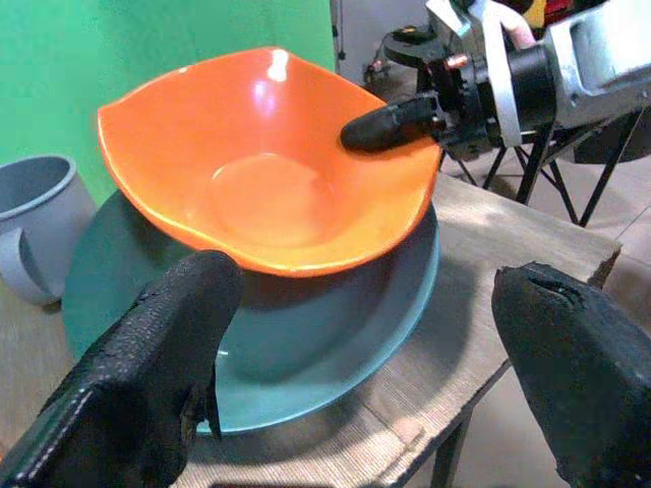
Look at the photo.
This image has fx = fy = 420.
**Question:** which is deeper the teal plate at (x=306, y=356) or pixel (x=113, y=87)
A. the teal plate at (x=306, y=356) B. pixel (x=113, y=87)
**Answer:** B.

**Question:** In the actual world, pixel (x=307, y=418) is how far from the teal plate at (x=306, y=356)?
A. 0.012 m B. 0.020 m C. 0.034 m
**Answer:** C.

**Question:** quick q: pixel (x=445, y=312) under 0.1 m from the cam?
A. No B. Yes
**Answer:** A.

**Question:** Which sits in front relative to the camera, pixel (x=307, y=418) or pixel (x=237, y=134)?
A. pixel (x=307, y=418) B. pixel (x=237, y=134)
**Answer:** A.

